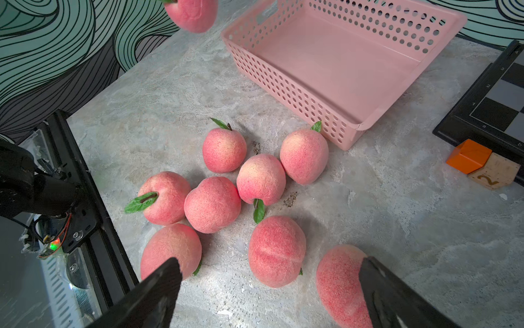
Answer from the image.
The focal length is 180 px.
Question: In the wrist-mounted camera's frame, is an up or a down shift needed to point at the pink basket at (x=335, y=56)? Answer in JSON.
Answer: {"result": "up"}

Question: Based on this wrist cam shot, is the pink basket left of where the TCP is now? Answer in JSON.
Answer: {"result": false}

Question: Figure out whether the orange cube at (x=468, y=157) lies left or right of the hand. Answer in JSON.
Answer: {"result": "right"}

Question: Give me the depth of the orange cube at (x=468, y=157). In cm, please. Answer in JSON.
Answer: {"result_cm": 24.8}

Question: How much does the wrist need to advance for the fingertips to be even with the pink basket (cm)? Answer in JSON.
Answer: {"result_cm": 38.1}

